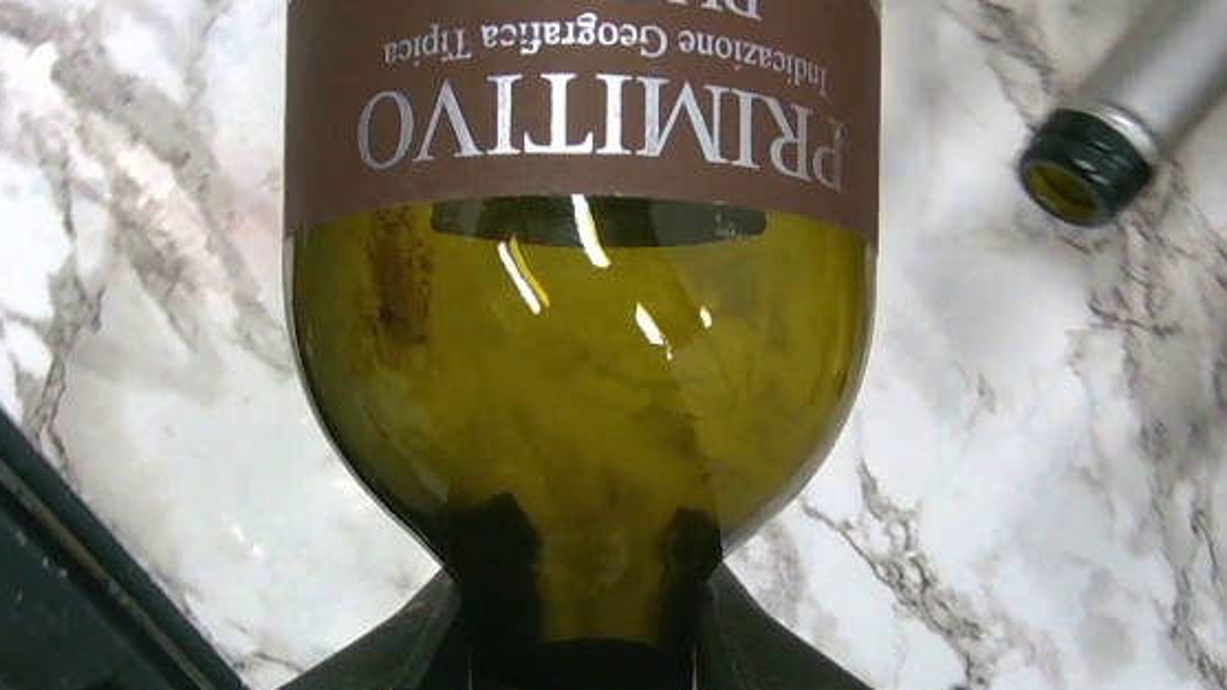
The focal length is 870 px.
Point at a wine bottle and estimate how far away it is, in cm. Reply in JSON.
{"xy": [582, 133], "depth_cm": 7.7}
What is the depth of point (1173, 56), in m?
0.188
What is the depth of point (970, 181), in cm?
28.0
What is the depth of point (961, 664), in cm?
31.6
